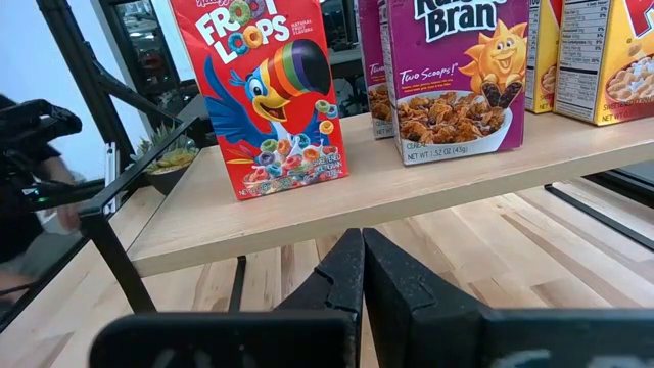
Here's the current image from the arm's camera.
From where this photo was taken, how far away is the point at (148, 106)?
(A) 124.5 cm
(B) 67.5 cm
(B) 67.5 cm
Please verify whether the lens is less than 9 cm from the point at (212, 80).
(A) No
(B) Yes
(A) No
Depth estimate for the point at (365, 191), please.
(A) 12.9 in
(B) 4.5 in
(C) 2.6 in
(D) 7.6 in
(D) 7.6 in
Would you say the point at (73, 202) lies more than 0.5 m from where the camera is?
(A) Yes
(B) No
(A) Yes
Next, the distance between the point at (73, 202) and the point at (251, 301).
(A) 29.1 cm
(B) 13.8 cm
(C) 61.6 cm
(C) 61.6 cm
